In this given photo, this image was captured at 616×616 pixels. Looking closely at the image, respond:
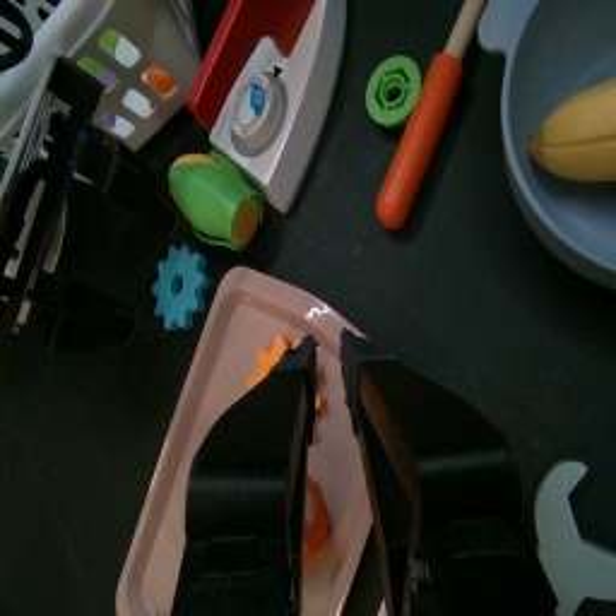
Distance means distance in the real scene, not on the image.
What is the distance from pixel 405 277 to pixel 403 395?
132mm

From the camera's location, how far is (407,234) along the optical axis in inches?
8.78

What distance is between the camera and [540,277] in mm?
187

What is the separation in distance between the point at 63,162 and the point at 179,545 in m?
0.199

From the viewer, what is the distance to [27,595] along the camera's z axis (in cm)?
32.8

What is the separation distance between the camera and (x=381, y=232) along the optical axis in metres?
0.230

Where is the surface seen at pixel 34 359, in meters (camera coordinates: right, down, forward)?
(-0.285, 0.041, 0.387)

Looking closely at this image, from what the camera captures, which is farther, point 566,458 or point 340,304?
point 340,304

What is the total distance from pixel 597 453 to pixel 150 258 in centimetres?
32.1

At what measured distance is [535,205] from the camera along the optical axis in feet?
0.492

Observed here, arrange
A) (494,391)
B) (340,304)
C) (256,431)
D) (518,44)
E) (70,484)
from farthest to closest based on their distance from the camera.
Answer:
(70,484), (340,304), (494,391), (518,44), (256,431)

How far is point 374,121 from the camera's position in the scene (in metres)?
0.245

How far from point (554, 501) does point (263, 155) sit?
21.0 cm

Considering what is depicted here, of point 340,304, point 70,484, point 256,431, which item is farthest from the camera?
point 70,484

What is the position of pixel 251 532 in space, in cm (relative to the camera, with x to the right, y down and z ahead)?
(-1.1, 3.2, 7.0)

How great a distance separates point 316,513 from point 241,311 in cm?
11.7

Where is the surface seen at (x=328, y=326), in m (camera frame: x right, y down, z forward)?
(0.011, 0.009, 0.226)

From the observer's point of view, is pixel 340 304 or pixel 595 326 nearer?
pixel 595 326

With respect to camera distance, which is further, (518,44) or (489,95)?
(489,95)

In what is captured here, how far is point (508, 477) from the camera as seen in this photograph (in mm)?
71

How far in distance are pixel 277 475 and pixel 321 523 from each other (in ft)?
0.471

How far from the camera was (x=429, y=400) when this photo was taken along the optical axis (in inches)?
3.59

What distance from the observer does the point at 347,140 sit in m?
0.252
